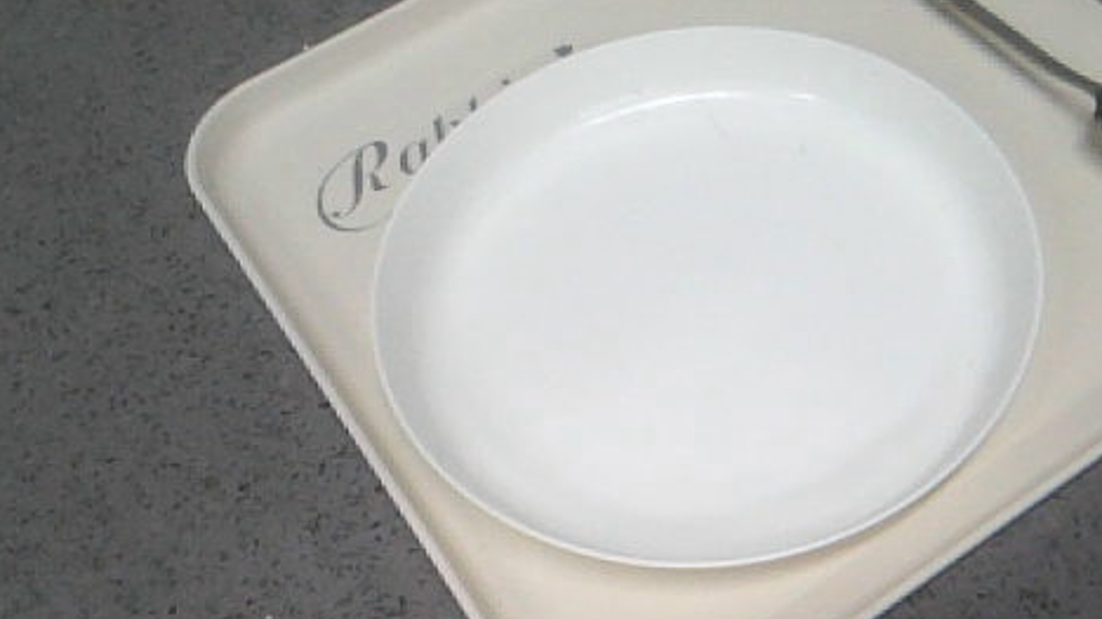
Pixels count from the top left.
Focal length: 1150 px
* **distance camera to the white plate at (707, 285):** 34 cm
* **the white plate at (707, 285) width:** 18 cm
